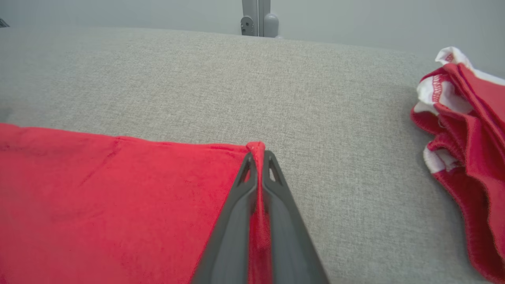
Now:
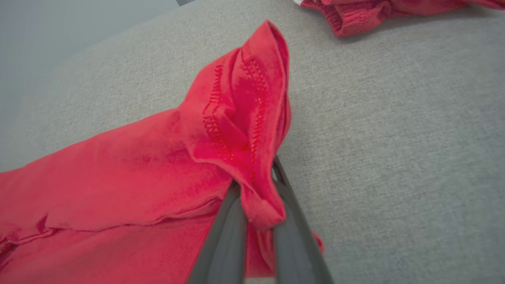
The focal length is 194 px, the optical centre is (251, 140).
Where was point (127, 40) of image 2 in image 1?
[176, 65]
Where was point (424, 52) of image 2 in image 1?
out of view
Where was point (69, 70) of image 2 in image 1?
[86, 66]
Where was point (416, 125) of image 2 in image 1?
out of view
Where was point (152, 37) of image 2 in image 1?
[212, 86]
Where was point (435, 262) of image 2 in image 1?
out of view
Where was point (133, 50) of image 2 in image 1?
[181, 94]
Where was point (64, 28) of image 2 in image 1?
out of view
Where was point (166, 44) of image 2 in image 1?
[229, 115]
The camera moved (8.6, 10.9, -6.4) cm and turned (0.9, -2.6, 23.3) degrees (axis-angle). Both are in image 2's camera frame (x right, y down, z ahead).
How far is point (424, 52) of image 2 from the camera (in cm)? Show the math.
Same point in image 1: out of view, so can't triangulate
Depth by eye ≈ 14.6 cm
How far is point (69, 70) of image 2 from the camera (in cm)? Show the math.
Same point in image 1: (86, 66)
Lens distortion: too large to triangulate
Depth by eye ≈ 29.1 cm
